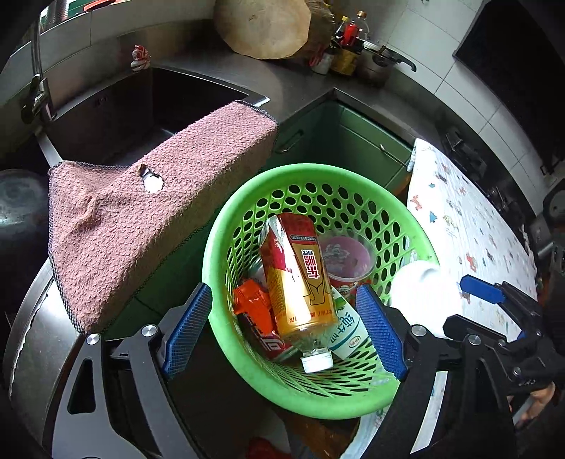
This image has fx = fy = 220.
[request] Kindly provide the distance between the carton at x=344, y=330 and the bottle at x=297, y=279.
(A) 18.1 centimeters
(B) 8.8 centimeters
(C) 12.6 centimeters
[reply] C
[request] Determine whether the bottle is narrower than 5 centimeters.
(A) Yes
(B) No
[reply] B
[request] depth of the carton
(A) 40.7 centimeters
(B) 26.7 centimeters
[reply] B
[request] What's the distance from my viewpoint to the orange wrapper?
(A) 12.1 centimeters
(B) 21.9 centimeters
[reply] B
